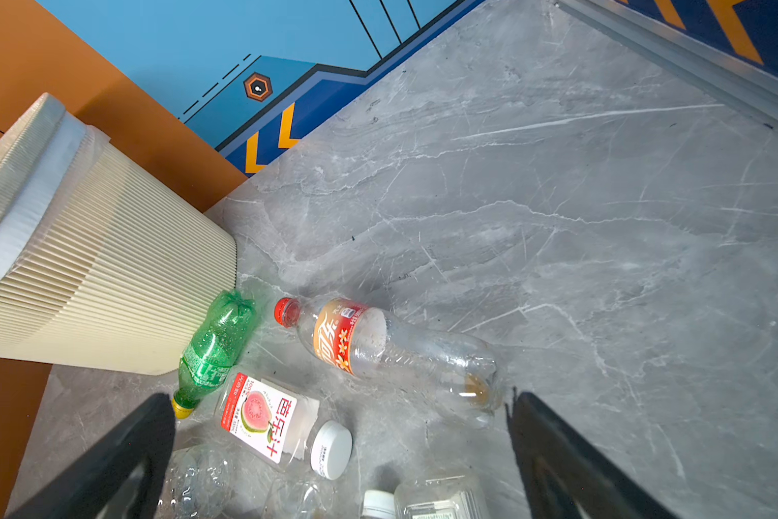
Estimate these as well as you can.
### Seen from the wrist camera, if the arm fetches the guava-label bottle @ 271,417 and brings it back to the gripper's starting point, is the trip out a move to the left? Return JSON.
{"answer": "yes"}

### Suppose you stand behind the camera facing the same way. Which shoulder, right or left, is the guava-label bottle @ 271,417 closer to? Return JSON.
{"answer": "left"}

